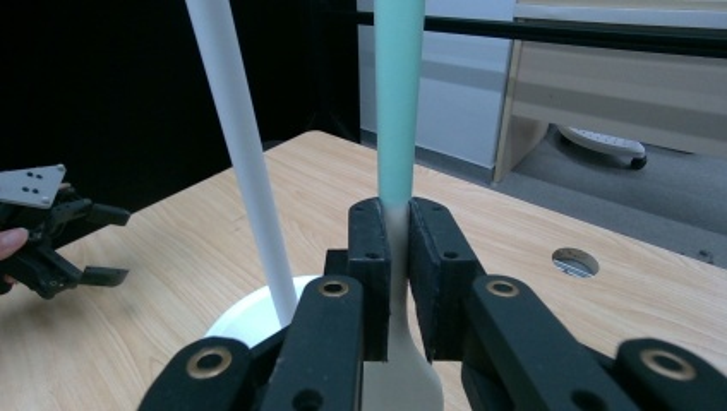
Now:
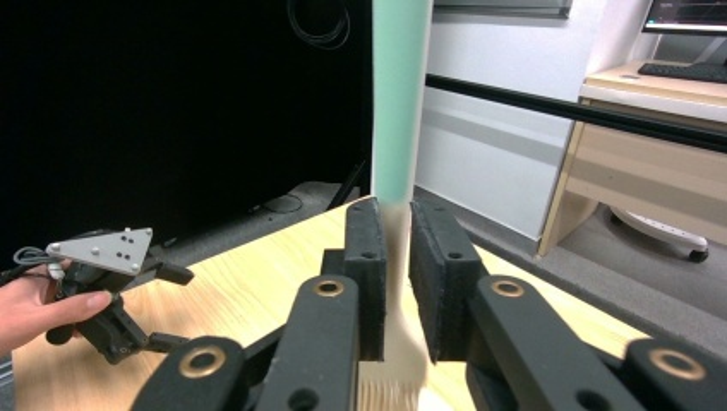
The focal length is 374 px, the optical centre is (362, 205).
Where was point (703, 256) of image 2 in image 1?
[642, 162]
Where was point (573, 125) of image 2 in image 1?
[511, 47]
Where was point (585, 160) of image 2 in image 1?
[527, 82]
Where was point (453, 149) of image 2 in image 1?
hidden
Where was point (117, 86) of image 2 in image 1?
[32, 57]
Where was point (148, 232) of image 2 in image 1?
[60, 168]
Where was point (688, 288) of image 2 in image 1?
[629, 193]
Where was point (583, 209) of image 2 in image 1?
[534, 134]
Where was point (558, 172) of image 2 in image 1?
[502, 97]
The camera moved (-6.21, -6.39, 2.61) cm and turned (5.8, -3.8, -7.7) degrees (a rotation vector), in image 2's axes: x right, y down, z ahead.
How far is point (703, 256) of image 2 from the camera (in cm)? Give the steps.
Match in image 1: (642, 162)
Lens distortion: small
Corrected for the turn = (642, 162) rotated by (-5.8, 3.8, 7.7) degrees = (683, 240)
Shift in x = 683 - 703 = -20 px
Pixels from centre = 683 - 362 = 321 px
Depth = (focal length · move right - pixels from centre · move ahead) / shift = (374 · (-6.21) - 321 · 2.61) / (-20) = (-2322.54 - 837.81) / (-20) = -3160.35 / (-20) = 158.0 cm
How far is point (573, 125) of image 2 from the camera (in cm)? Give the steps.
Match in image 1: (511, 47)
Lens distortion: small
Corrected for the turn = (511, 47) rotated by (-5.8, 3.8, 7.7) degrees = (552, 108)
Shift in x = 552 - 573 = -21 px
Pixels from centre = 552 - 362 = 190 px
Depth = (focal length · move right - pixels from centre · move ahead) / shift = (374 · (-6.21) - 190 · 2.61) / (-21) = (-2322.54 - 495.9) / (-21) = -2818.44 / (-21) = 134.2 cm
